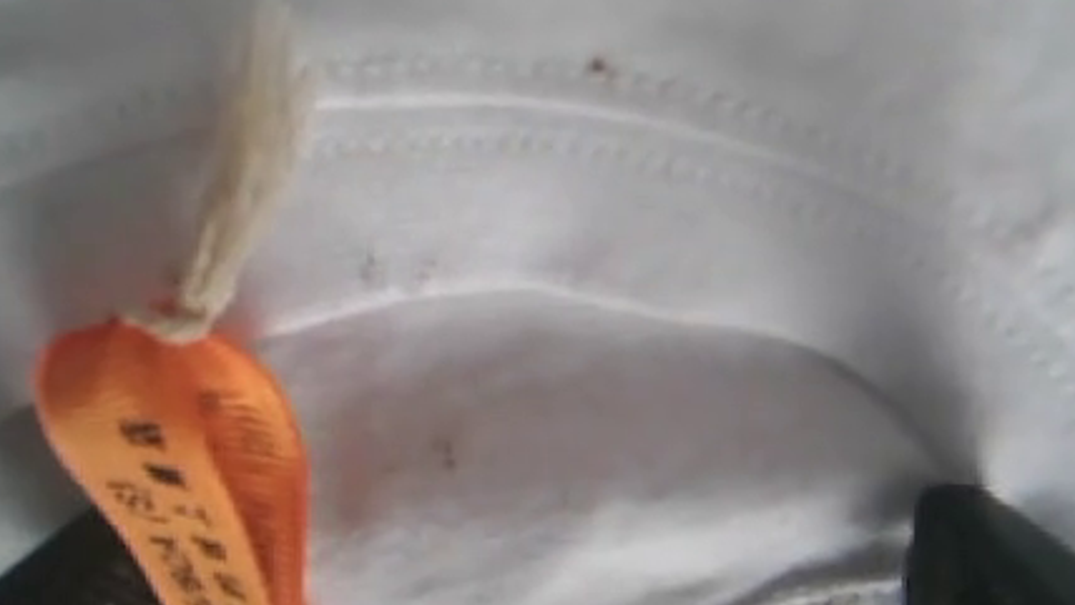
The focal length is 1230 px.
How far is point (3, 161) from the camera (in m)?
0.09
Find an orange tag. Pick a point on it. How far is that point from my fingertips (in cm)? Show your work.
Where the fingertips would meet: pixel (559, 578), depth: about 12.0 cm
Orange tag: pixel (177, 435), depth: about 9.2 cm
Ahead = object depth - fingertip depth = 9.2 - 12.0 = -2.8 cm
Right of the fingertips: about -2.9 cm
Down from the fingertips: about -1.9 cm
Total distance = sqrt(ahead^2 + right^2 + down^2) = sqrt((-2.8)^2 + (-2.9)^2 + (-1.9)^2) = 4.5 cm
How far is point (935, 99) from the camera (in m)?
0.09
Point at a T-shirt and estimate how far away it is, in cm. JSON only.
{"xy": [835, 121], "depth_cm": 9.2}
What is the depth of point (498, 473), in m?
0.11
